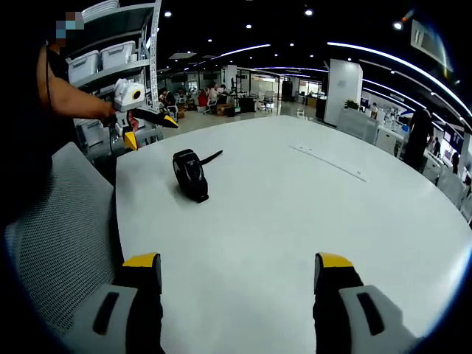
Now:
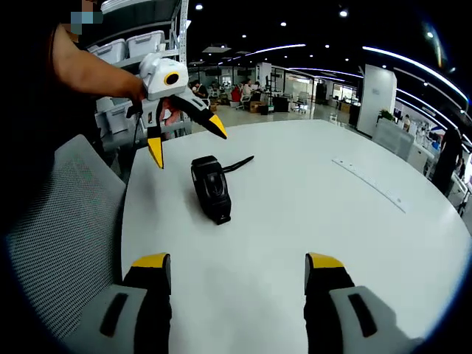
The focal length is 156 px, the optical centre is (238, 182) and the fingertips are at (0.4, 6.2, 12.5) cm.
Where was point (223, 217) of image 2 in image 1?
[203, 195]
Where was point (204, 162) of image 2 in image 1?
[184, 153]
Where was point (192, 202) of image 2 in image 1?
[174, 190]
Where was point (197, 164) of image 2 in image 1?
[178, 155]
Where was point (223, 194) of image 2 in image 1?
[200, 177]
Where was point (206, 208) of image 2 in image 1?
[187, 191]
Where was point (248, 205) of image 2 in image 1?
[225, 192]
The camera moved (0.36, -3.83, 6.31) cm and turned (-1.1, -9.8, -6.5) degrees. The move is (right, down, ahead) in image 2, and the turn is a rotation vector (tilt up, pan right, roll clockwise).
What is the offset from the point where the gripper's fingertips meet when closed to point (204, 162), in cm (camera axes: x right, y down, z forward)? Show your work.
Match in image 1: (184, 153)
Lens distortion: too large to triangulate
Estimated depth: about 23.6 cm
Right of the camera = (x - centre x) * depth / focal length = (204 - 238) * 23.6 / 156 = -5.1 cm
Down from the camera = (y - centre y) * depth / focal length = (162 - 182) * 23.6 / 156 = -3.0 cm
From the fingertips = (right, down, depth) - fingertips = (-5.1, -3.0, 23.6) - (0.4, 6.2, 12.5) = (-5.5, -9.2, 11.1) cm
Is that point where the fingertips would close? no
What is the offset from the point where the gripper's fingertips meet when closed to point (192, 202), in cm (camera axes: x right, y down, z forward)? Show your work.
Match in image 1: (174, 190)
Lens distortion: small
Corrected for the turn = (174, 190) rotated by (1.1, 9.8, 6.5) degrees = (203, 181)
Shift in y = 181 - 202 = -21 px
Pixels from centre = 181 - 182 = -1 px
Depth = (focal length * move down - pixels from centre * move ahead) / shift = (156 * (-3.83) - (-1) * 6.31) / (-21) = (-597.48 - (-6.31)) / (-21) = -591.17 / (-21) = 28.2 cm
Right of the camera: about -8.7 cm
Down from the camera: about 3.7 cm
From the fingertips = (right, down, depth) - fingertips = (-8.7, 3.7, 28.2) - (0.4, 6.2, 12.5) = (-9.1, -2.5, 15.7) cm
Is that point where the fingertips would close? no
